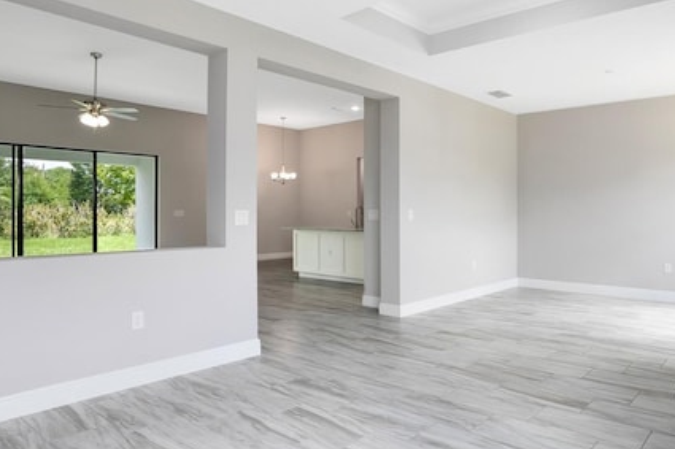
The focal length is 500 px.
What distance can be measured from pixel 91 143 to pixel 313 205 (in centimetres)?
449

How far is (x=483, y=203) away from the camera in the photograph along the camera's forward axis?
6819 mm

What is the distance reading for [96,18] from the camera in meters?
3.47

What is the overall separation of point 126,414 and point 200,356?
864 mm

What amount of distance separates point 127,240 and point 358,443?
7.44m

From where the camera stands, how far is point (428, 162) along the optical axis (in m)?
5.92

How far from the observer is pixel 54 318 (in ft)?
11.0

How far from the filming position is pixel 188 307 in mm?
3935

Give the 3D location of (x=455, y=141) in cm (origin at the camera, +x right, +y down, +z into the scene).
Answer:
(153, -107, 633)

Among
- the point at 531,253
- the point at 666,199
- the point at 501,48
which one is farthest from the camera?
the point at 531,253

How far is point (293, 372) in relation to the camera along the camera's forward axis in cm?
385

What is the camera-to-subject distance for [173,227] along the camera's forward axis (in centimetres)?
940

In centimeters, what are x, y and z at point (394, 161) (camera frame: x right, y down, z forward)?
(65, -72, 557)

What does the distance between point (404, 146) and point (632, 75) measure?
264 cm

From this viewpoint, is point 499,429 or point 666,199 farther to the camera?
point 666,199

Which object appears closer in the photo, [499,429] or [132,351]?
[499,429]

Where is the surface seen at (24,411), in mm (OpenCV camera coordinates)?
(-1794, 1083, 3230)

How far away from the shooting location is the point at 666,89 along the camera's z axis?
567 cm

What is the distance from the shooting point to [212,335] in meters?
4.09

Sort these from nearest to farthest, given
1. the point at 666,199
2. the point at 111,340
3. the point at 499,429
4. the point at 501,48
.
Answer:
1. the point at 499,429
2. the point at 111,340
3. the point at 501,48
4. the point at 666,199

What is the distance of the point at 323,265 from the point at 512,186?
3.30 m

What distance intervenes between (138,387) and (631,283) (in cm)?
592

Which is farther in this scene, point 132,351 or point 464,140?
point 464,140
